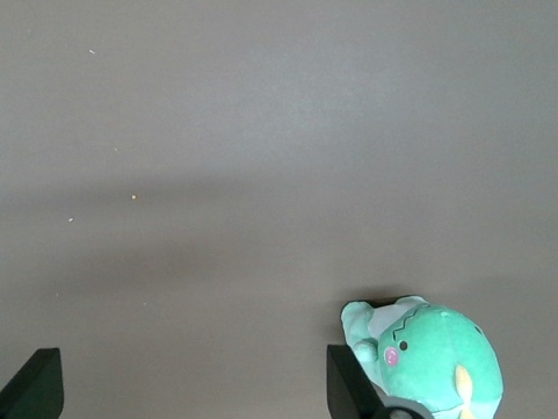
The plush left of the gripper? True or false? false
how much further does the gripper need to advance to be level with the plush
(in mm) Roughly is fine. 210
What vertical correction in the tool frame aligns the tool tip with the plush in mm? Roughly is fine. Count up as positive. -107
